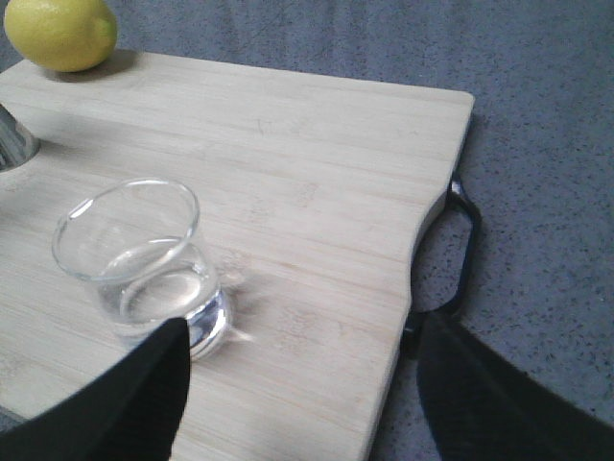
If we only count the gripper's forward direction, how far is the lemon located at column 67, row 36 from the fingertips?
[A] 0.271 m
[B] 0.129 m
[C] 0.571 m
A
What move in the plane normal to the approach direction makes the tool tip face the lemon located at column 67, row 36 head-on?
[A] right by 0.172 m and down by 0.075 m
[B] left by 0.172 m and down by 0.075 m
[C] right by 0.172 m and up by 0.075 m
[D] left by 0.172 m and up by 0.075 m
D
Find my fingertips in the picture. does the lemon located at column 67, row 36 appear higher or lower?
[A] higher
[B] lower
A
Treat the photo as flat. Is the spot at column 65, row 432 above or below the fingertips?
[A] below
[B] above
A
